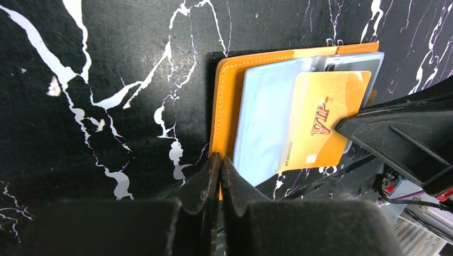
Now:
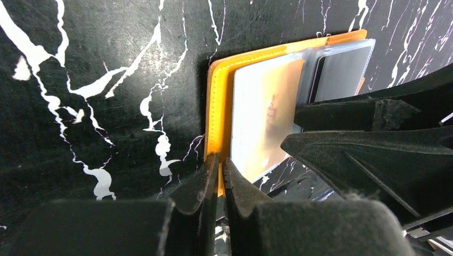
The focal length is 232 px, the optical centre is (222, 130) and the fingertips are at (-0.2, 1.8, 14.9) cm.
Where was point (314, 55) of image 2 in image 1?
[324, 62]
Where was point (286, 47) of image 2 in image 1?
[294, 52]
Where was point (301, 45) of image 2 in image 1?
[309, 52]
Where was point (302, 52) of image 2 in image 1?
[311, 58]
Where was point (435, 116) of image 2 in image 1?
out of view
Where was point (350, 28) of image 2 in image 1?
[363, 33]
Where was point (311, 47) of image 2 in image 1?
[320, 55]
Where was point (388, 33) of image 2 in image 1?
[408, 34]
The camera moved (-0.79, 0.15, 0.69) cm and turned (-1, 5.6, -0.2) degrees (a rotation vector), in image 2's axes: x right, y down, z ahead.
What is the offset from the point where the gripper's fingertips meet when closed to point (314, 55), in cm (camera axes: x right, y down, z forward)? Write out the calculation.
Match in image 1: (324, 62)
Lens distortion: small
Without the rotation = (324, 62) rotated by (1, -5.6, 0.2) degrees = (299, 60)
Parallax in x = 299 − 314 = -15 px
Pixels from centre = 299 − 222 = 77 px
Depth = (focal length × move right − pixels from centre × move ahead) / parallax = (232 × (-0.79) − 77 × 0.69) / (-15) = (-183.28 − 53.13) / (-15) = -236.41 / (-15) = 15.8 cm
Right of the camera = (x − centre x) × depth / focal length = (314 − 222) × 15.8 / 232 = 6.3 cm
Down from the camera = (y − centre y) × depth / focal length = (55 − 130) × 15.8 / 232 = -5.1 cm
Offset = (right, down, depth) − fingertips = (6.3, -5.1, 15.8) − (-0.2, 1.8, 14.9) = (6.5, -6.9, 0.9) cm
Between the fingers? no
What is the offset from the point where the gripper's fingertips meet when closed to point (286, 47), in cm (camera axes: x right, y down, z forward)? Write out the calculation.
Match in image 1: (294, 52)
Lens distortion: small
Without the rotation = (294, 52) rotated by (1, -5.6, 0.2) degrees = (270, 50)
Parallax in x = 270 − 286 = -16 px
Pixels from centre = 270 − 222 = 48 px
Depth = (focal length × move right − pixels from centre × move ahead) / parallax = (232 × (-0.79) − 48 × 0.69) / (-16) = (-183.28 − 33.12) / (-16) = -216.4 / (-16) = 13.5 cm
Right of the camera = (x − centre x) × depth / focal length = (286 − 222) × 13.5 / 232 = 3.7 cm
Down from the camera = (y − centre y) × depth / focal length = (47 − 130) × 13.5 / 232 = -4.8 cm
Offset = (right, down, depth) − fingertips = (3.7, -4.8, 13.5) − (-0.2, 1.8, 14.9) = (3.9, -6.6, -1.4) cm
Between the fingers? no
